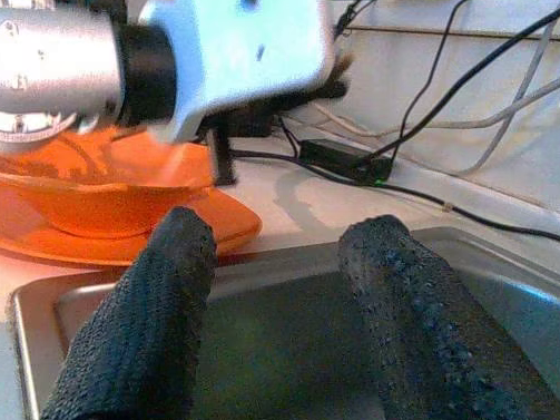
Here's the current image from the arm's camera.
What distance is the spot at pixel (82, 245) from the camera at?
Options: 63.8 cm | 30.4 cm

30.4 cm

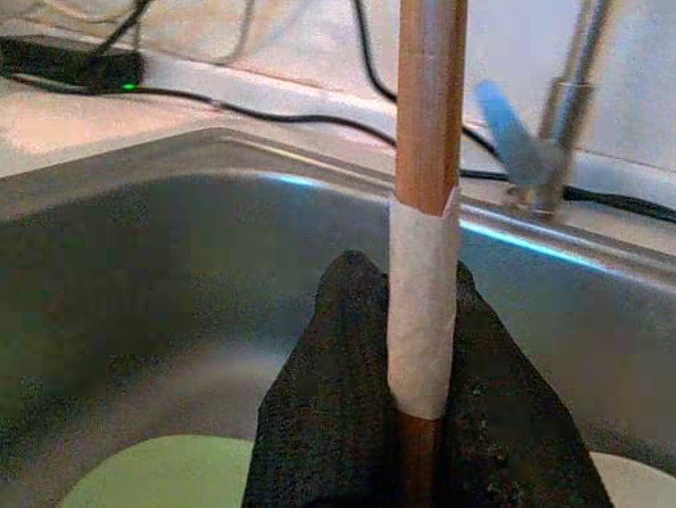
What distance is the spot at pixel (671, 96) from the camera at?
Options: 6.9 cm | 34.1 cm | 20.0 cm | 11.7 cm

34.1 cm

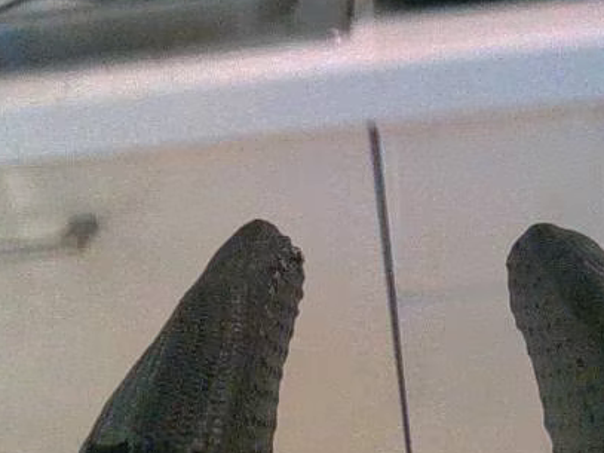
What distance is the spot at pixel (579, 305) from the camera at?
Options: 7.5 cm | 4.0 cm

7.5 cm

